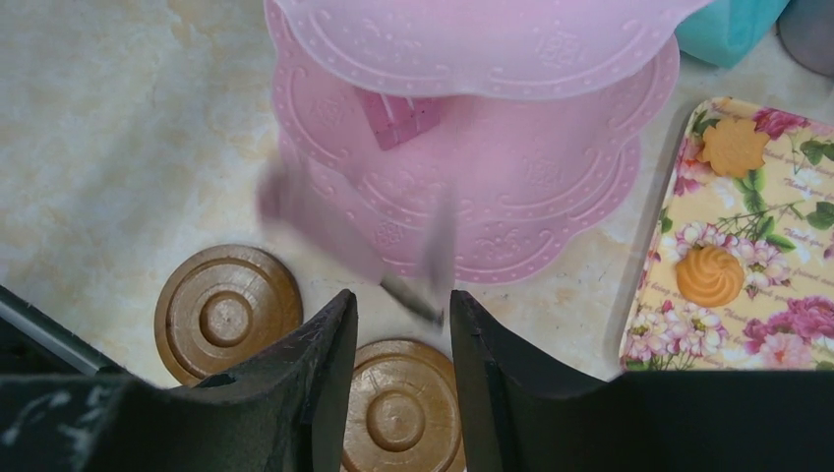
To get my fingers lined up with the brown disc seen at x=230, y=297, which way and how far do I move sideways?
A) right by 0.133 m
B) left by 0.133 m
B
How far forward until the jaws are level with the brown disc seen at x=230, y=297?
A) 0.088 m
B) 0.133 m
A
